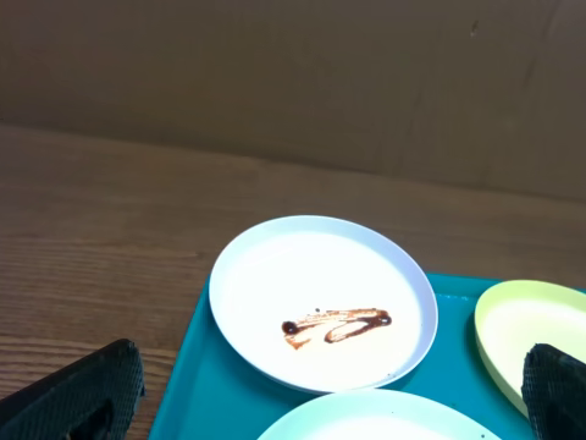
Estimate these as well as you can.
**Is the white plate @ column 305, row 263 at a distance of less than 13 centimeters from the tips of the gripper fingers?**
No

**Is the yellow-green plate @ column 531, row 312 at a distance of less than 15 centimeters from the tips of the gripper fingers?**
No

**Is the tray @ column 222, row 403 at a distance of less than 12 centimeters from the tips of the gripper fingers?**
No

